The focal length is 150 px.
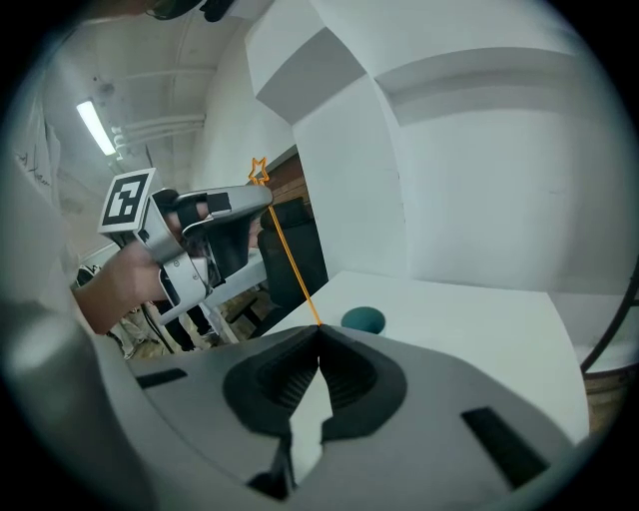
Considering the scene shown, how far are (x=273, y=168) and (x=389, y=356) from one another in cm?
114.2

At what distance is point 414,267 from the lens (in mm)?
540

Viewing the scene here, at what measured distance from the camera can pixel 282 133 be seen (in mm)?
683

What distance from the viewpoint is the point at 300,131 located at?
55.0 cm

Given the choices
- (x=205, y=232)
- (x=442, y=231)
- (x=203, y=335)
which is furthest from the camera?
(x=203, y=335)

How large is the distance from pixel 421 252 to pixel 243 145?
1.38 meters

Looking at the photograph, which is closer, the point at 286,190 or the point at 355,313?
the point at 355,313

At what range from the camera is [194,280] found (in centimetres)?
11.9

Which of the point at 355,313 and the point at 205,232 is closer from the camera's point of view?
the point at 205,232

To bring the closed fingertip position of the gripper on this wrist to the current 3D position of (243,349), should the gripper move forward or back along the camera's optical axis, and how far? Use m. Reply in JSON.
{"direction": "back", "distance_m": 0.039}

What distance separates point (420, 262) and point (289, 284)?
744 mm

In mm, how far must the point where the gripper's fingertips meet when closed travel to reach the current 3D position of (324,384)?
246

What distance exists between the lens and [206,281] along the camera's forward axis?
12.8cm

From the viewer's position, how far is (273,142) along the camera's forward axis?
74.8 centimetres

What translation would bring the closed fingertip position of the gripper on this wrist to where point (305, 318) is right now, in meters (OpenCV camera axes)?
(-0.038, 0.147, 0.328)

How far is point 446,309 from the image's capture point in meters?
0.32

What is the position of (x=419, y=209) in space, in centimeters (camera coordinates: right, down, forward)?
(40.6, -17.7, 54.0)

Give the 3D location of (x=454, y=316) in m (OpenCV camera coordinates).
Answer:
(0.341, 0.163, 0.291)

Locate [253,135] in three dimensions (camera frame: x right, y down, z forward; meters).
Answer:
(-0.457, -0.805, 0.835)

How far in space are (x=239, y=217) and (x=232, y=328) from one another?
73.05 inches

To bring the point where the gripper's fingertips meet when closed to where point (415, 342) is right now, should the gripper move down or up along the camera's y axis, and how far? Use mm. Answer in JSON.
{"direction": "down", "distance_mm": 147}

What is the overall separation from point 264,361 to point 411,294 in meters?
0.48

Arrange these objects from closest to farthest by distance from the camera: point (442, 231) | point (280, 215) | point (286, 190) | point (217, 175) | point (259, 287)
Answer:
point (442, 231)
point (280, 215)
point (286, 190)
point (217, 175)
point (259, 287)

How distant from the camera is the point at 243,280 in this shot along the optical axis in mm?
1058

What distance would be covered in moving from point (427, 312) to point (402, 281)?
16.4cm

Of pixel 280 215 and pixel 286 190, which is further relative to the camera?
pixel 286 190

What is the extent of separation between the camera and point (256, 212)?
17.1 centimetres
